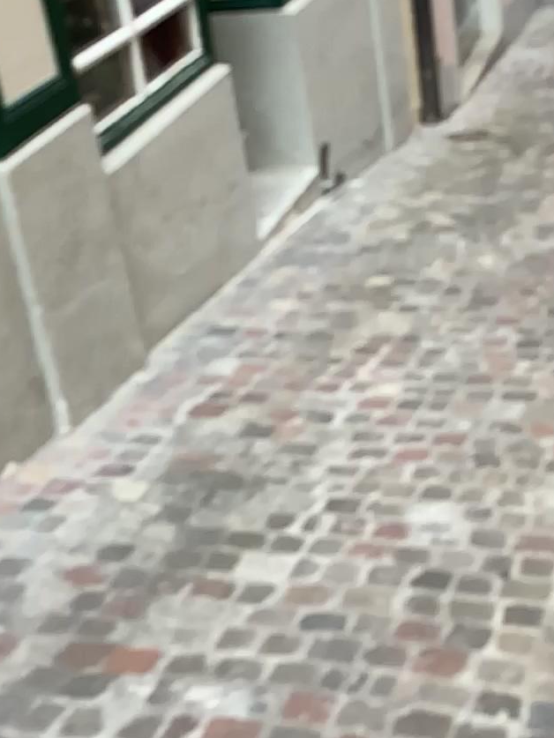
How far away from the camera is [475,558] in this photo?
302 cm

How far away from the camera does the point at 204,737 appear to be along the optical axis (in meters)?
2.50

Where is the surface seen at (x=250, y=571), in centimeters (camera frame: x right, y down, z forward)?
(-6, 44, 305)

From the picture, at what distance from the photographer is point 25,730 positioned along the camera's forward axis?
101 inches

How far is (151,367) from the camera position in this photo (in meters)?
4.27

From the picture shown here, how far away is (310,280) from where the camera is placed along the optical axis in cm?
494

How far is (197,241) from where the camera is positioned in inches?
189

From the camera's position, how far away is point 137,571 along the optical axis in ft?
10.1

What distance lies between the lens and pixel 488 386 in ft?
12.8

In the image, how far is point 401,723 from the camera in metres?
2.49
